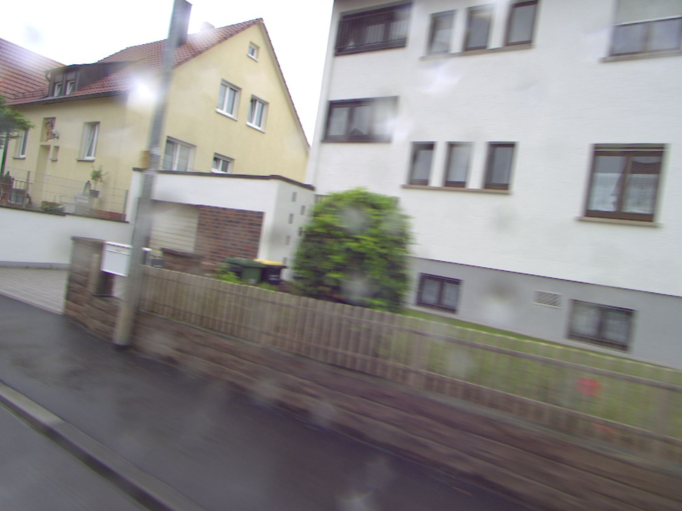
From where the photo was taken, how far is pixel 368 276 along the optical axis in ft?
13.1

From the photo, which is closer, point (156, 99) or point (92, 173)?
point (156, 99)

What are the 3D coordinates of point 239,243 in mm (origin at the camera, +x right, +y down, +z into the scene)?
(-2375, -266, 10983)

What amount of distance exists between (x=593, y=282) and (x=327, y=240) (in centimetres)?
538

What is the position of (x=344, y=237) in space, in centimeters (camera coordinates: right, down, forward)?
(4, -15, 408)

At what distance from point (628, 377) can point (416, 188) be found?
5.74 m

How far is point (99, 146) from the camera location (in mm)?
16171

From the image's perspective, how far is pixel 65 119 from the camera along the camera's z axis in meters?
17.9

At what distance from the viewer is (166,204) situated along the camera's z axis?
44.0 feet

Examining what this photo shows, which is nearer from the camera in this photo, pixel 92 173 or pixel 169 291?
pixel 169 291

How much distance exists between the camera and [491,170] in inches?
331

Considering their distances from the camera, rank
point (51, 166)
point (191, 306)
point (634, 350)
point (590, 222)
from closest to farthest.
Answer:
point (191, 306)
point (634, 350)
point (590, 222)
point (51, 166)

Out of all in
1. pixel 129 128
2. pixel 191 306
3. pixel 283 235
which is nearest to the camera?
pixel 191 306

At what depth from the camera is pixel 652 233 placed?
22.2ft

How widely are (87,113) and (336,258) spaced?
53.9 feet

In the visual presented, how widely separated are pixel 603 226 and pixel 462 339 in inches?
145

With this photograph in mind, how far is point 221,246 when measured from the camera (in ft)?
37.4

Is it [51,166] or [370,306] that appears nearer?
[370,306]

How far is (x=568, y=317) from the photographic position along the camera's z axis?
7428 mm

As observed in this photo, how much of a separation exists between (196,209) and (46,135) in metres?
10.7

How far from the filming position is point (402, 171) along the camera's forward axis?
9.67m

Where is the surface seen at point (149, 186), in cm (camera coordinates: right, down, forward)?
(-219, -77, 542)

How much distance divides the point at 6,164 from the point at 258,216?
16.6 metres
